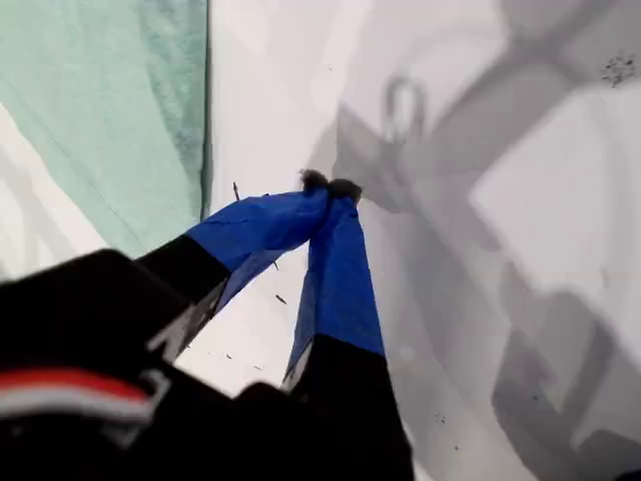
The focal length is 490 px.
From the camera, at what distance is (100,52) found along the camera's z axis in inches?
9.56

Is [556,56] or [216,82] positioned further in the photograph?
[216,82]

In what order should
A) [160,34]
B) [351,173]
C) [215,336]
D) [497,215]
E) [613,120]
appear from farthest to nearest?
[215,336]
[160,34]
[351,173]
[497,215]
[613,120]

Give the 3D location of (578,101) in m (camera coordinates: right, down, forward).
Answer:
(0.067, -0.036, 0.128)

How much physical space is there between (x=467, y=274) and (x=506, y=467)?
71 mm

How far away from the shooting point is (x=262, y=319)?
23.6cm

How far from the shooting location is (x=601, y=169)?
0.424ft

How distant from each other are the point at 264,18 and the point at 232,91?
33 millimetres

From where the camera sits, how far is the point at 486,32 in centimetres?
13.6

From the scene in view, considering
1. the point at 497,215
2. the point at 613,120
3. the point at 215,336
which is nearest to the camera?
the point at 613,120

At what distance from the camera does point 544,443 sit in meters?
0.161

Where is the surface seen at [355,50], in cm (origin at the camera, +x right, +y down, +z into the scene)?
(1.2, -6.3, 16.3)

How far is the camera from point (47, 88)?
0.292 m

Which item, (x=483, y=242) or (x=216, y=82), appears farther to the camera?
(x=216, y=82)

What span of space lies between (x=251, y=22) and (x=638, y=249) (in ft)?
0.484

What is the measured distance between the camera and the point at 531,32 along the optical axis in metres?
0.130

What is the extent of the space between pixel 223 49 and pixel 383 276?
4.33 inches

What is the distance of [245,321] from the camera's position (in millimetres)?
245

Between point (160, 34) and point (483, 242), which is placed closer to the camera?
point (483, 242)

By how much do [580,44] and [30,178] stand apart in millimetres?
358

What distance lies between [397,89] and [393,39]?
0.015 metres

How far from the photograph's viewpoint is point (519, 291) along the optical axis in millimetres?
152

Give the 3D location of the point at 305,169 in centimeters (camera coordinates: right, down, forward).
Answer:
(-0.4, -2.8, 19.1)
